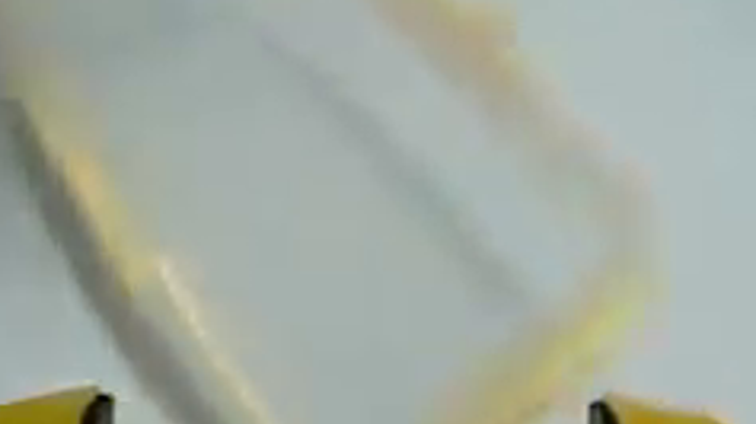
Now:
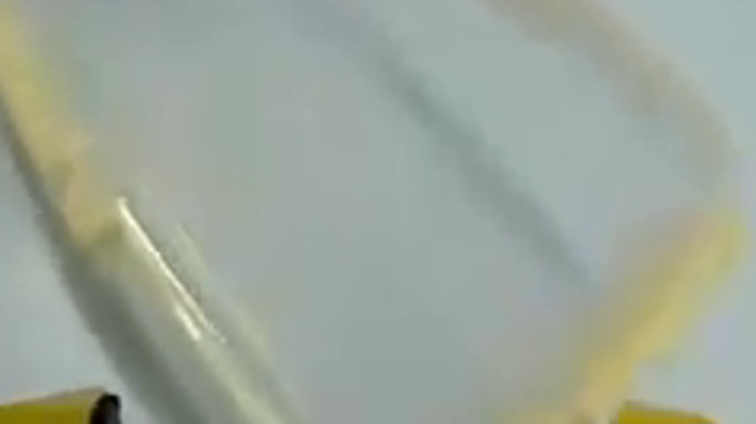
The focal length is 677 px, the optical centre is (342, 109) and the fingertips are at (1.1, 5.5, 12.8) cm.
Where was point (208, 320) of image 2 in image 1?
[198, 327]
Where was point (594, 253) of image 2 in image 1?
[529, 285]
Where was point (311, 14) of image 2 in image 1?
[298, 80]
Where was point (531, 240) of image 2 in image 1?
[475, 275]
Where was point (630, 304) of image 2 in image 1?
[552, 330]
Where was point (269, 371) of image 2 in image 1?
[249, 381]
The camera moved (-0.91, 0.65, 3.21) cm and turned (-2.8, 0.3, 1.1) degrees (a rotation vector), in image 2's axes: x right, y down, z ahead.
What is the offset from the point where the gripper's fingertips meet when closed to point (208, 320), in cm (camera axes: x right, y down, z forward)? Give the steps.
Same point in image 1: (198, 327)
Lens distortion: too large to triangulate
Depth by eye ≈ 15.2 cm
Right of the camera ≈ -3.1 cm
Down from the camera ≈ 5.0 cm
From the fingertips = (right, down, depth) - fingertips = (-3.1, 5.0, 15.2) - (1.1, 5.5, 12.8) = (-4.2, -0.5, 2.4) cm
If I closed now, would that point be between the fingertips? no
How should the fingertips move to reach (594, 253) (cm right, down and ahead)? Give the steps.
Same point in image 1: (529, 285)
Lens distortion: noticeable, but triangulation still works here
Corrected for the turn = (529, 285) rotated by (2.8, -0.3, -1.1) degrees = (526, 246)
Shift in x = 526 - 594 = -68 px
Pixels from centre = 526 - 342 = 184 px
Depth = (focal length · move right - pixels from centre · move ahead) / shift = (677 · (-0.91) - 184 · 3.21) / (-68) = (-616.07 - 590.64) / (-68) = -1206.71 / (-68) = 17.7 cm
Right of the camera ≈ 7.1 cm
Down from the camera ≈ 4.1 cm
From the fingertips = (right, down, depth) - fingertips = (7.1, 4.1, 17.7) - (1.1, 5.5, 12.8) = (6.0, -1.4, 4.9) cm
If I closed now, would that point be between the fingertips? no
